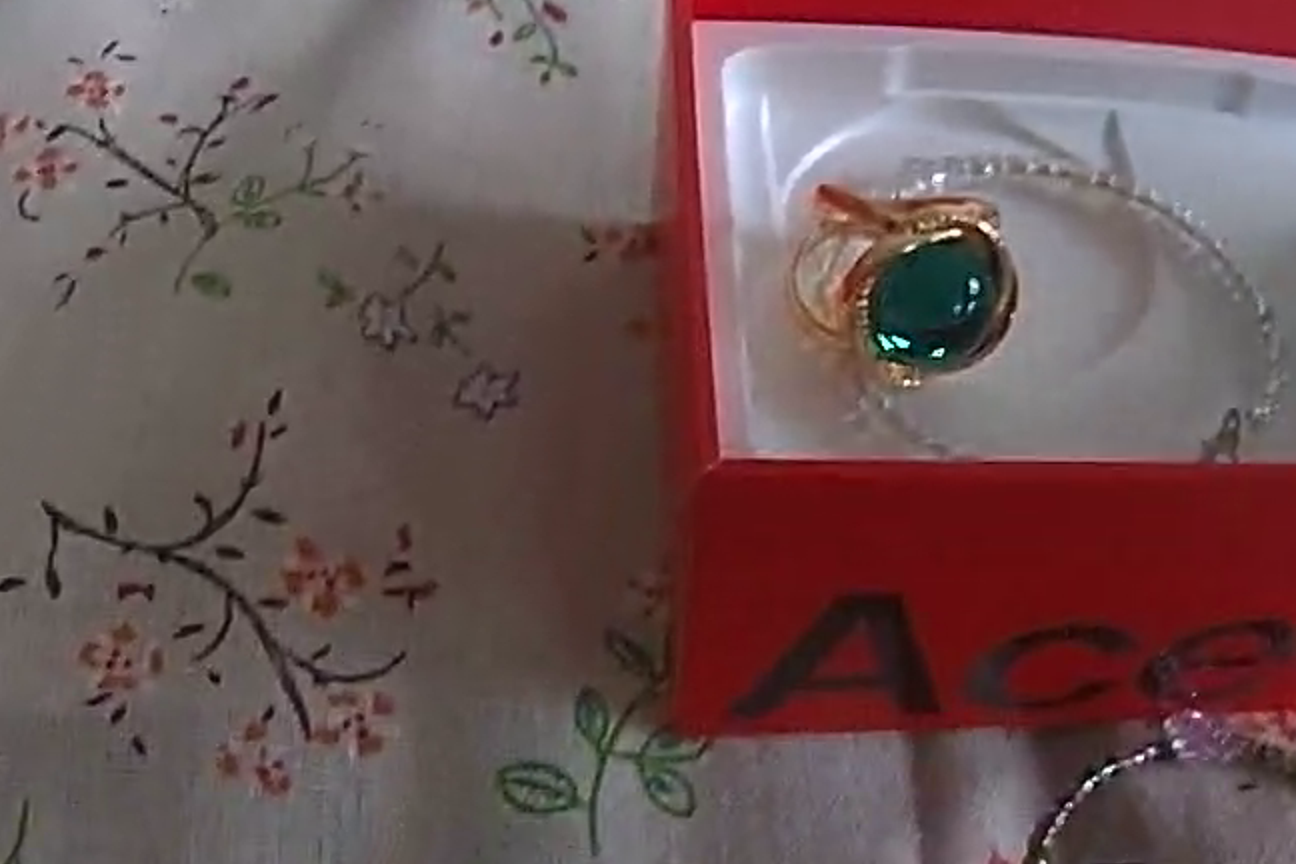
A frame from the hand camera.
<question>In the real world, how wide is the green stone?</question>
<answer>My estimate is 0.7 inches.</answer>
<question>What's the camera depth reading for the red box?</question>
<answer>Maybe 6.3 inches.</answer>
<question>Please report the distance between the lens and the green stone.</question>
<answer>Around 6.7 inches.</answer>
